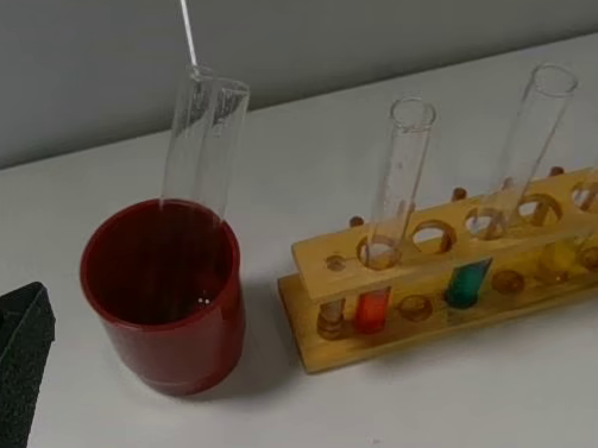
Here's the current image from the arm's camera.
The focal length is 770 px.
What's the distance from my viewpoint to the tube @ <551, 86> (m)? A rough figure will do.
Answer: about 0.31 m
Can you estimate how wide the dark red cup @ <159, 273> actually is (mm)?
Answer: about 79 mm
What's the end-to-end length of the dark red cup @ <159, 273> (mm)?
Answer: about 111 mm
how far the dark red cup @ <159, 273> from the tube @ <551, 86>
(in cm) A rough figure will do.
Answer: about 22 cm
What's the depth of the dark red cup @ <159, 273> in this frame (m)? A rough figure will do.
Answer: about 0.43 m
